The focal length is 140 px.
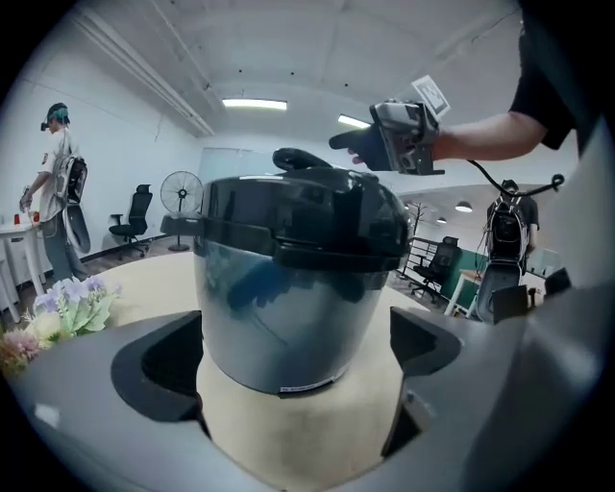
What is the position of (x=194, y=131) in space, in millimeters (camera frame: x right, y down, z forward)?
(-2911, -3003, 2680)

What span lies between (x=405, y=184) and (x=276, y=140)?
386.4 centimetres

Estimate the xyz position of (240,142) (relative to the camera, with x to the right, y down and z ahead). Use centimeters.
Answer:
(-168.7, -269.5, 319.3)

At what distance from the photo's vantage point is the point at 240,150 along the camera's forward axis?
127.58 inches

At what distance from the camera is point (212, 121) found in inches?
115.44

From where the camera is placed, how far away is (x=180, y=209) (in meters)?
2.205

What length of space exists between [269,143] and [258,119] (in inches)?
32.54

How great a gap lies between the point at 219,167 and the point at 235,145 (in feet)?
2.406

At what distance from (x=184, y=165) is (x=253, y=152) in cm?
179.6

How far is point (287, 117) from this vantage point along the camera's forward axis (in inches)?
124.72

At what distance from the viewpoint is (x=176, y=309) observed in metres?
0.228

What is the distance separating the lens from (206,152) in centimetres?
312.0

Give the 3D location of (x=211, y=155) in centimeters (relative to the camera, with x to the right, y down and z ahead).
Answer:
(-250.5, -241.5, 316.2)

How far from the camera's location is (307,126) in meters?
3.289

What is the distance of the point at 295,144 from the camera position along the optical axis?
339.1 centimetres

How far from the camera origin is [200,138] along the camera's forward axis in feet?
9.737
